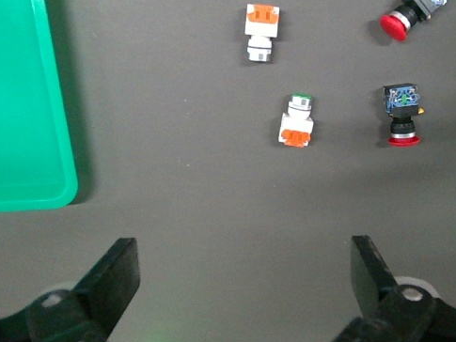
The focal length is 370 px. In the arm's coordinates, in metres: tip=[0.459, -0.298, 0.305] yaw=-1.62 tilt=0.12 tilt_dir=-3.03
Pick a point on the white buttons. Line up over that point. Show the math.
White buttons: at (261, 32)
Going straight down, the gripper lands at: (255, 120)
Error right in the image ≈ 0.010 m
Error up in the image ≈ 0.110 m
Image right, in the arm's axes = (cos(yaw), sin(yaw)) = (cos(-1.62), sin(-1.62)) = (-0.049, -0.999)
Image up, in the arm's axes = (-sin(yaw), cos(yaw)) = (0.999, -0.049)
Move = error right · image right + error up · image up = 0.010 · (-0.049, -0.999) + 0.110 · (0.999, -0.049) = (0.109, -0.015) m
Goal = tip + move = (0.459, -0.298) + (0.109, -0.015) = (0.568, -0.313) m
Distance to move = √(0.109² + (-0.015)²) = 0.110 m
Lined up to begin with (within 0.02 m)? 0.110 ≥ 0.02, so no
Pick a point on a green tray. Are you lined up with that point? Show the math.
Green tray: at (7, 82)
Going straight down, the gripper lands at: (255, 120)
Error right in the image ≈ -0.305 m
Error up in the image ≈ 0.057 m
Image right, in the arm's axes = (cos(yaw), sin(yaw)) = (cos(-1.62), sin(-1.62)) = (-0.049, -0.999)
Image up, in the arm's axes = (-sin(yaw), cos(yaw)) = (0.999, -0.049)
Move = error right · image right + error up · image up = -0.305 · (-0.049, -0.999) + 0.057 · (0.999, -0.049) = (0.072, 0.302) m
Goal = tip + move = (0.459, -0.298) + (0.072, 0.302) = (0.531, 0.004) m
Distance to move = √(0.072² + 0.302²) = 0.310 m
Lined up (within 0.02 m)? 0.310 ≥ 0.02, so no
